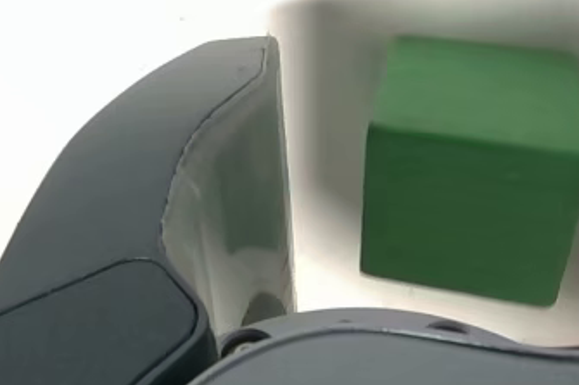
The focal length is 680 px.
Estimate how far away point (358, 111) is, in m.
0.173
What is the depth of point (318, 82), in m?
0.171
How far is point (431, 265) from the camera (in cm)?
13.9
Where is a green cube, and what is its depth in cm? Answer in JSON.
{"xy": [476, 168], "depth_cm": 12.4}
